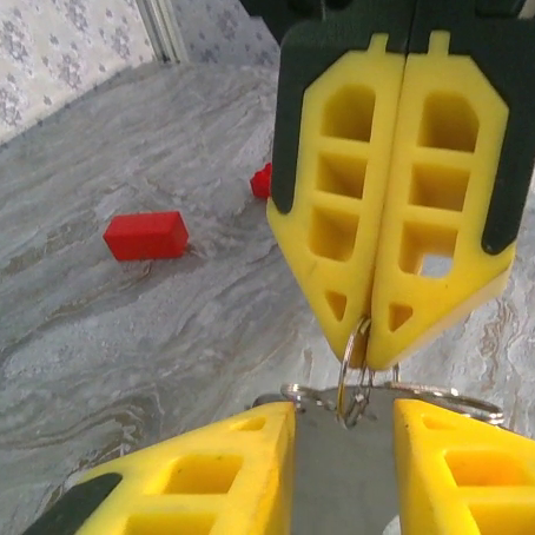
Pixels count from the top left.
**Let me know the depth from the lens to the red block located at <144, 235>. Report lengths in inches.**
15.1 inches

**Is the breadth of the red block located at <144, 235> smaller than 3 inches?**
yes

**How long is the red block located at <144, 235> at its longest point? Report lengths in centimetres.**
6.8 centimetres

